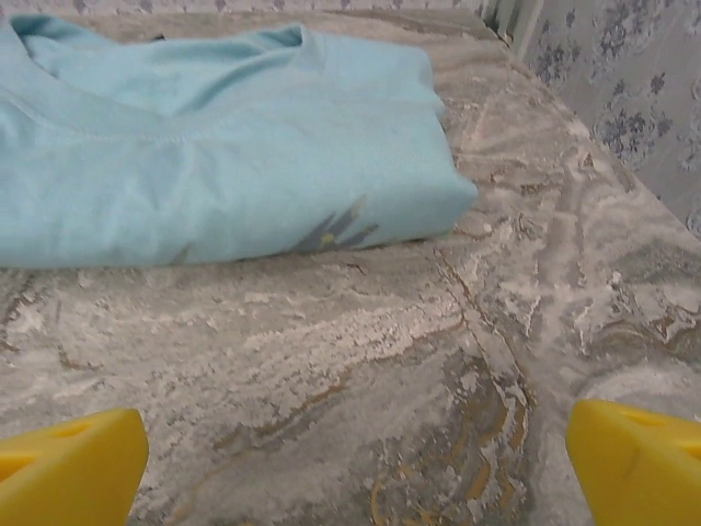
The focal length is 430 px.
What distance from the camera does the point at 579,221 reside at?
222 mm

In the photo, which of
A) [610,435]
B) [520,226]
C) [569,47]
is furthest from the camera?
[569,47]

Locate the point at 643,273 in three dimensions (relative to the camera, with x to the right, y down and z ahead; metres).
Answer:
(0.140, 0.005, 0.203)

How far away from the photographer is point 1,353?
0.155m

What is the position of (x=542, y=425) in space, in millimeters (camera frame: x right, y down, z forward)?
(68, 58, 152)

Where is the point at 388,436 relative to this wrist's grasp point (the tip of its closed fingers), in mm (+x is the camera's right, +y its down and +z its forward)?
(11, 24, 53)

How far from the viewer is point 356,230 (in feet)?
0.604

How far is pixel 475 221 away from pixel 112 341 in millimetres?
171

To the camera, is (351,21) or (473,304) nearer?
(473,304)

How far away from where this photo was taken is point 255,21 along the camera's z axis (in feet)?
1.152

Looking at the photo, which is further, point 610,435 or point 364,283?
point 364,283

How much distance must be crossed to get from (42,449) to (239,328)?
96mm

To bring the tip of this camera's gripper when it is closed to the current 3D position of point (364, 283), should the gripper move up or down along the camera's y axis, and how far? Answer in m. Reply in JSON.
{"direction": "up", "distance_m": 0.027}

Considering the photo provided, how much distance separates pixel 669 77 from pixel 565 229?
6.98 inches

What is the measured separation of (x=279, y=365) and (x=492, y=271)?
10.5 cm

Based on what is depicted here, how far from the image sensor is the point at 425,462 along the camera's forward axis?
0.464 ft

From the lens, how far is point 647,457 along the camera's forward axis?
0.071 metres

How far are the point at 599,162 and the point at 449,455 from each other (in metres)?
0.207

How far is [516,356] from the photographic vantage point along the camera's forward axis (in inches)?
6.68

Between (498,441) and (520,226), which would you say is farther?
(520,226)

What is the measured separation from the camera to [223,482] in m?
0.134

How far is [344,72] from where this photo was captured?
0.758 feet

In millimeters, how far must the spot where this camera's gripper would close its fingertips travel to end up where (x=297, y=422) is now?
61

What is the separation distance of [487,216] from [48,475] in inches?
7.96

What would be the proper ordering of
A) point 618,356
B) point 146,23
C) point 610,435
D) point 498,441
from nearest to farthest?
point 610,435 → point 498,441 → point 618,356 → point 146,23

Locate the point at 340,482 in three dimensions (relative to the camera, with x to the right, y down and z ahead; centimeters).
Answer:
(-0.4, 7.0, 13.6)

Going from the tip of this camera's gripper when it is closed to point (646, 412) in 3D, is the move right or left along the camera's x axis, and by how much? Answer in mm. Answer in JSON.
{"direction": "right", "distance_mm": 57}
